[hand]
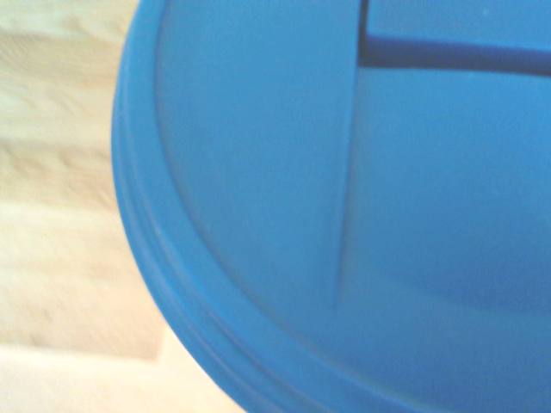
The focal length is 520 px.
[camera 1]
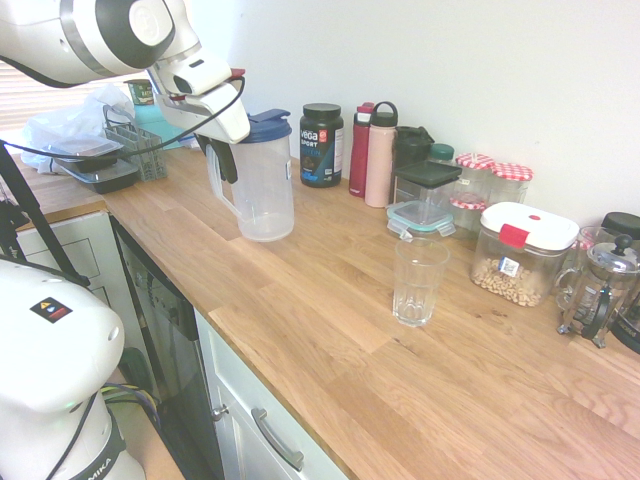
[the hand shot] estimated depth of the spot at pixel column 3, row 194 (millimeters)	380
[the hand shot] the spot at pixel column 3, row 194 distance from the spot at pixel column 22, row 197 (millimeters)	15
